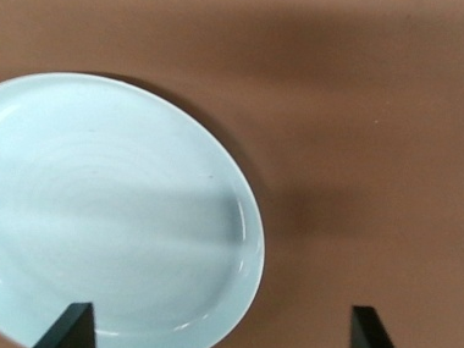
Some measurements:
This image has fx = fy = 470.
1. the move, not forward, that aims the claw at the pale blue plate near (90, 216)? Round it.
Move 3 in left and 0 in up.
